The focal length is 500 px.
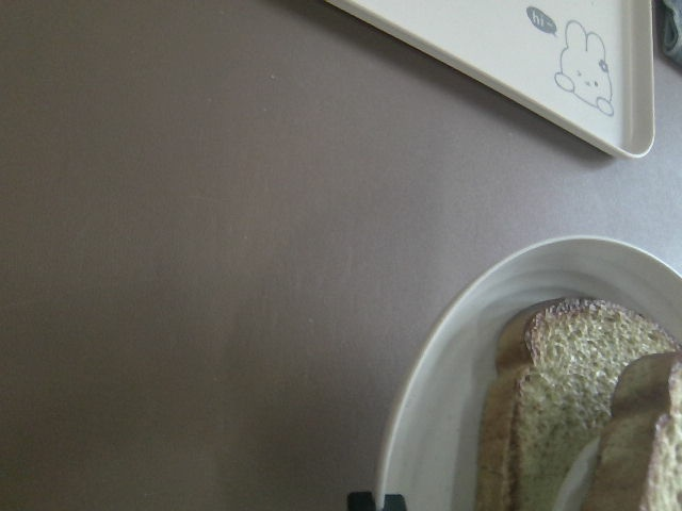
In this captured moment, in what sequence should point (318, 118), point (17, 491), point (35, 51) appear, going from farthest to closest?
point (318, 118), point (35, 51), point (17, 491)

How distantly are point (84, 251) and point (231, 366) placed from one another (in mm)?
71

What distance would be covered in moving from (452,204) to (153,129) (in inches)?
6.10

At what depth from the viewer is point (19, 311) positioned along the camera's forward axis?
0.172m

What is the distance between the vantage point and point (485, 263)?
0.899ft

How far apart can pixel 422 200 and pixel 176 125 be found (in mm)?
127

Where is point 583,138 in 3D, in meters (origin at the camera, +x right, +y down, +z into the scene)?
(0.159, -0.078, 0.324)

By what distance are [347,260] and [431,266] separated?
0.160 ft

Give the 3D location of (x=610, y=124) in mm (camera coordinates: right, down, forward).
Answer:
(190, -95, 349)

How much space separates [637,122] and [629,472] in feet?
0.976

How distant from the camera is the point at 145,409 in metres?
0.184

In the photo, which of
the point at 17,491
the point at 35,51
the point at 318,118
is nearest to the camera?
the point at 17,491

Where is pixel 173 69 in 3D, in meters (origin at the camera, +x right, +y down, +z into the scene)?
(-0.072, -0.081, 0.213)

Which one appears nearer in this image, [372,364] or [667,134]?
[372,364]

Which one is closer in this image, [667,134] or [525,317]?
[525,317]

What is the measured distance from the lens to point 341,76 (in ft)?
0.830

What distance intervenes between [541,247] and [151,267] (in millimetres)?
150

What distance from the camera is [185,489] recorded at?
18.6 centimetres

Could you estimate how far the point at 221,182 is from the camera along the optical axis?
0.700 feet

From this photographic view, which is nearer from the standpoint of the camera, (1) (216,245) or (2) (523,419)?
(2) (523,419)

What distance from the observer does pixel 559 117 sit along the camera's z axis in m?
0.308

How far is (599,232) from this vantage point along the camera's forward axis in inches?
12.78

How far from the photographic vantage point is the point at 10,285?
172mm
